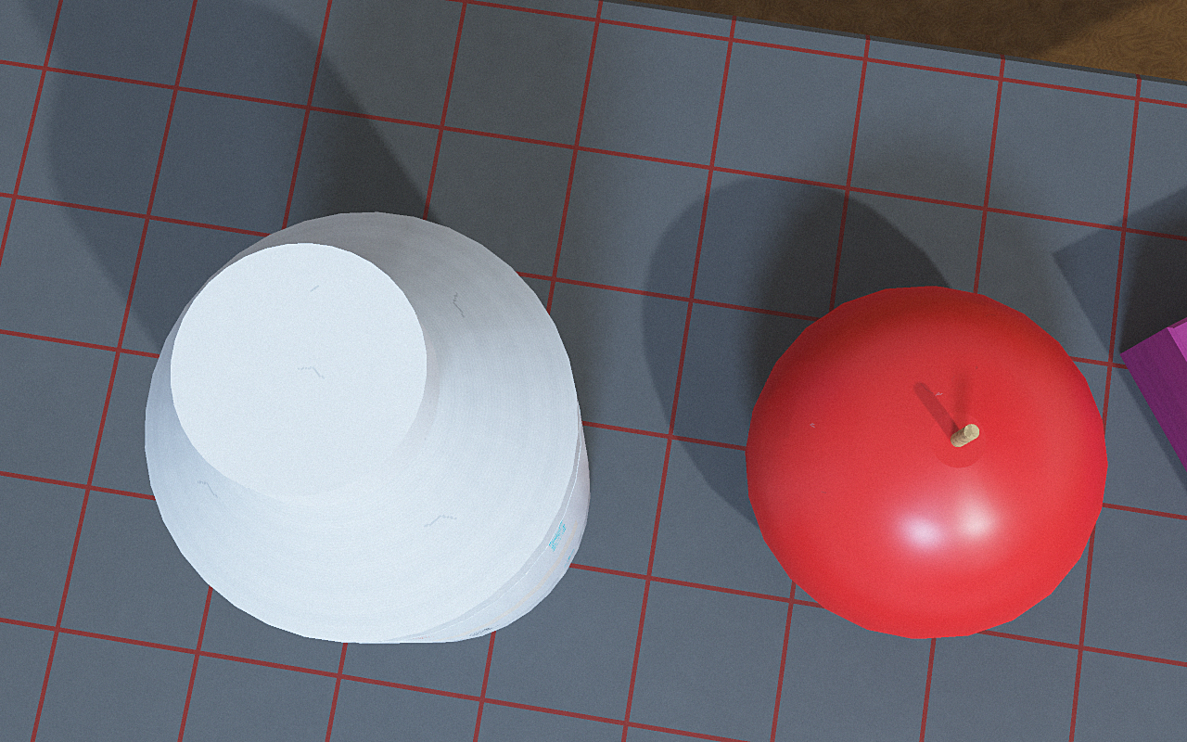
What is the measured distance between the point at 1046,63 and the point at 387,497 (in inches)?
8.12

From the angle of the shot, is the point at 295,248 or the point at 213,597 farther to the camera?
the point at 213,597

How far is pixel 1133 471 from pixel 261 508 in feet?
0.646

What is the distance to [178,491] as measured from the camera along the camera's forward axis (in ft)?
0.687

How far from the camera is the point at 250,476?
0.571 ft

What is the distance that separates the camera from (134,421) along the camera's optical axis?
32.1 cm

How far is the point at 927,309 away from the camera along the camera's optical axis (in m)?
0.270

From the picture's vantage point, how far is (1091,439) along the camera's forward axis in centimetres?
26.6

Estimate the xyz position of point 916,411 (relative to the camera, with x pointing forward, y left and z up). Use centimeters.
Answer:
(25.8, -5.5, -0.7)

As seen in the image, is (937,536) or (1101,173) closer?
(937,536)

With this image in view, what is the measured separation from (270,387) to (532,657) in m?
0.149

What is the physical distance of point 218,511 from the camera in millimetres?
202

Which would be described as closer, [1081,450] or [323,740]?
[1081,450]

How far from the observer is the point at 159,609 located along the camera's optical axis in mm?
314

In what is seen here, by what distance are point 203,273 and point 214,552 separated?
0.130 m

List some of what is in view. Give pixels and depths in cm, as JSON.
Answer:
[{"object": "bottle", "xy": [370, 434], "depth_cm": 17.5}]

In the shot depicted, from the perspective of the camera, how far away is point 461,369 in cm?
19.8

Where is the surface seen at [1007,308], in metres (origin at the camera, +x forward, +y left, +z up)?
(0.277, -0.076, 0.011)
